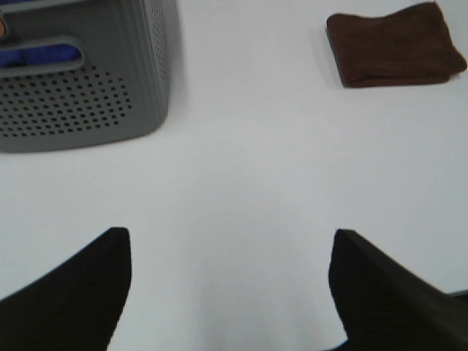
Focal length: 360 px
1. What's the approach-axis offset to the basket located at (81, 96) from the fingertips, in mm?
290
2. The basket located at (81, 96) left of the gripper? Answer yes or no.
Yes
